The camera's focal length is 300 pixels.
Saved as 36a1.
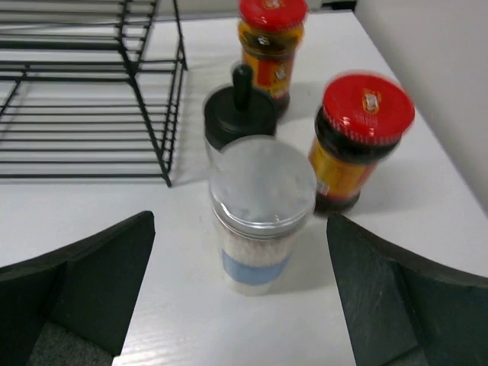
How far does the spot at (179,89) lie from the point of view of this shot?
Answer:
40.0 cm.
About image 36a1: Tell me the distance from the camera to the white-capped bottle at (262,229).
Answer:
14.7 cm.
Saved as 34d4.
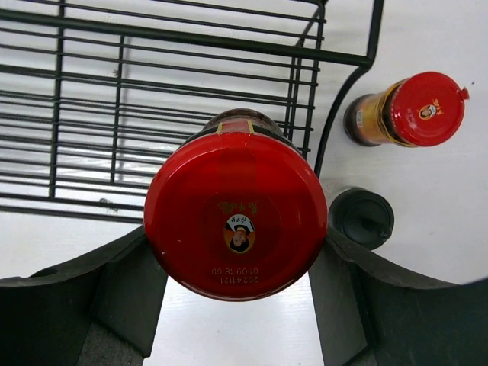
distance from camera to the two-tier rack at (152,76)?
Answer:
37.5 cm.
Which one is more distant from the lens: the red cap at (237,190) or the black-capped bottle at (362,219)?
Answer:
The black-capped bottle.
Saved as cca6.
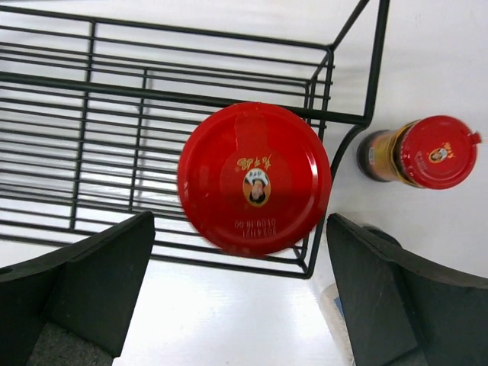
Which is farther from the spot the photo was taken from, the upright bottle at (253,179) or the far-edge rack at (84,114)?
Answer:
The far-edge rack.
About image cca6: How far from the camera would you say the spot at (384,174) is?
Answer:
33.0 cm.
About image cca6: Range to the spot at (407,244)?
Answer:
40.3 cm.
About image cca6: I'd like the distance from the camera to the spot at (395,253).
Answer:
9.3 cm.
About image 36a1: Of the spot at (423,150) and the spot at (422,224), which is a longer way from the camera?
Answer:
The spot at (423,150).
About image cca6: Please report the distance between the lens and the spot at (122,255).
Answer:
11.3 cm.
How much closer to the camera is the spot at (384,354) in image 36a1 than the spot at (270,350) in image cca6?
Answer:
32.7 cm.
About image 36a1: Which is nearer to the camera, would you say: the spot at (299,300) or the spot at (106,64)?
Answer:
The spot at (299,300).
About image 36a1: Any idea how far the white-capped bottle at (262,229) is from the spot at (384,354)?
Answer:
7.5 cm.
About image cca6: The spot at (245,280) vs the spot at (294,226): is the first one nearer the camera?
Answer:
No.
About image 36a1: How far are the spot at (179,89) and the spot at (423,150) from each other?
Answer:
32.0 cm.
